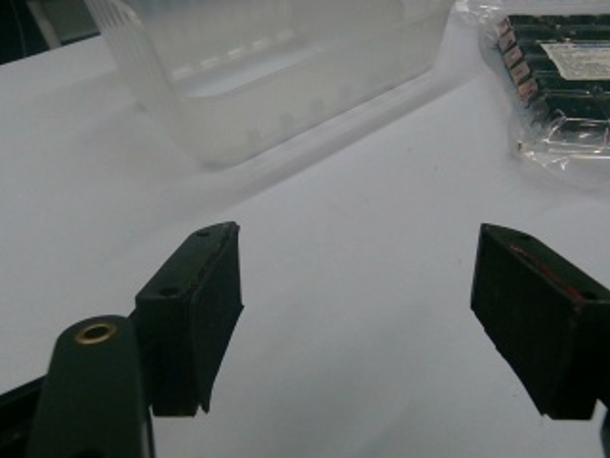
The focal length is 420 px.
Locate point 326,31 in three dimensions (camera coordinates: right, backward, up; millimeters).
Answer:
(19, -352, 169)

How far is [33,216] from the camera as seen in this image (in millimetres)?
241

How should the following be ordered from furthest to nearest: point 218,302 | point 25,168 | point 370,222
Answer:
point 25,168 > point 370,222 > point 218,302

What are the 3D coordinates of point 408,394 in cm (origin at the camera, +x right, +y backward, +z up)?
(4.1, -16.1, -6.5)

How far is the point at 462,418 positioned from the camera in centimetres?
15.3

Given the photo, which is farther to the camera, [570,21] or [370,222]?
[570,21]

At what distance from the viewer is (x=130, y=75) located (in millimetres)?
280

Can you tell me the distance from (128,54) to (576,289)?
0.842ft

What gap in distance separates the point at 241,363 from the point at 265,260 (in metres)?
0.054

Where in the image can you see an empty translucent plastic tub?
[267,65]

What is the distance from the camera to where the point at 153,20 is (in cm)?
30.3

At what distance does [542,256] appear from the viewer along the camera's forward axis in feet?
0.274

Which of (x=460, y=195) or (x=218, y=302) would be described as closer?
(x=218, y=302)

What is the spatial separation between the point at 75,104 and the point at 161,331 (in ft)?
1.033

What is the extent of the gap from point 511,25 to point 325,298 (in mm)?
299

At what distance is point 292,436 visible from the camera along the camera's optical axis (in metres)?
0.154

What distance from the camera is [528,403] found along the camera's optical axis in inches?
6.12

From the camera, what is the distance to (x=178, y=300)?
0.071 m
